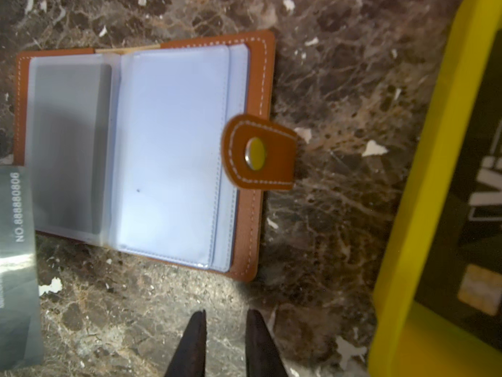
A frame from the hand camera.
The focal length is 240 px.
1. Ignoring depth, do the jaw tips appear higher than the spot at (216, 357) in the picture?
Yes.
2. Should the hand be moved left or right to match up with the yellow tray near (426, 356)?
My answer: right.
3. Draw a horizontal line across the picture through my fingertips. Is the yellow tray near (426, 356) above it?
No.
